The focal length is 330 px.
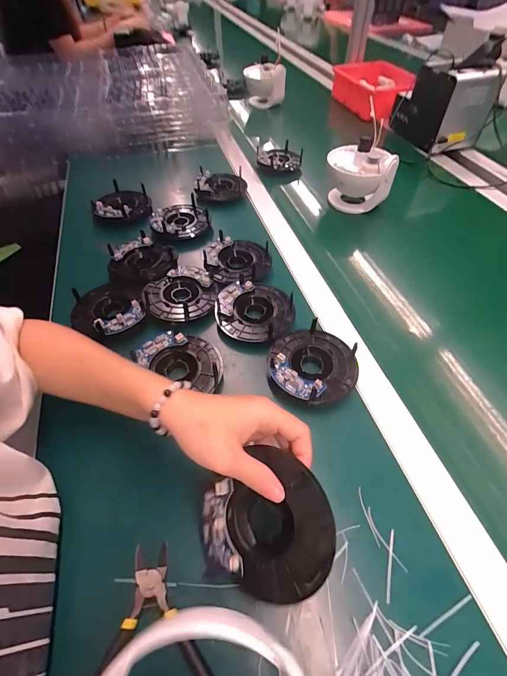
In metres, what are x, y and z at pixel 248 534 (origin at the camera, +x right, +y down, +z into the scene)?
(-0.004, 0.143, 0.239)

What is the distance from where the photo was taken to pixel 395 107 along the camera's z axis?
0.824 meters

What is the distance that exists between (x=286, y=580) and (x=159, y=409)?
0.144m

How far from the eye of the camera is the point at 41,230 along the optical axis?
0.877 meters

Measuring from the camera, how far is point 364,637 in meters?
0.244

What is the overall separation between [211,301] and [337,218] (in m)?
0.345

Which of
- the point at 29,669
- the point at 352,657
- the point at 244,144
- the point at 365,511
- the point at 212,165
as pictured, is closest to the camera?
the point at 29,669

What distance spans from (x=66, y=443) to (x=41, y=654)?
15.8 cm

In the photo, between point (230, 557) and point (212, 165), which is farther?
point (212, 165)

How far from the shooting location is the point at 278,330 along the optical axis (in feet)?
1.332

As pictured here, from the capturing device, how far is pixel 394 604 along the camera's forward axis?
257 mm

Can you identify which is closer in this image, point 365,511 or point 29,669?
point 29,669

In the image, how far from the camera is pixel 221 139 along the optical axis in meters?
0.790

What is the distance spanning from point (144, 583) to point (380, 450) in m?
0.241

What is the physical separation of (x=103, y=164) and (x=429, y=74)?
0.765 metres

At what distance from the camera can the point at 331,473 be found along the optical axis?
0.316 metres

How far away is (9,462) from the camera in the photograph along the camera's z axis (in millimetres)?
250

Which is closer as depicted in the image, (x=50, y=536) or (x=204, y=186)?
(x=50, y=536)

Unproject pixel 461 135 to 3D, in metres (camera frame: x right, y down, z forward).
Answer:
(0.478, -0.464, 0.756)

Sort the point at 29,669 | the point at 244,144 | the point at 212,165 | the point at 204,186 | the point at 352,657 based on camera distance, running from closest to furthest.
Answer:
1. the point at 29,669
2. the point at 352,657
3. the point at 204,186
4. the point at 212,165
5. the point at 244,144

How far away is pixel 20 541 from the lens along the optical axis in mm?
228

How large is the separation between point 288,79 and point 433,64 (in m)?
0.463

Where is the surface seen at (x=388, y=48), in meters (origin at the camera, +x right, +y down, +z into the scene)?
(0.640, -1.375, 1.565)
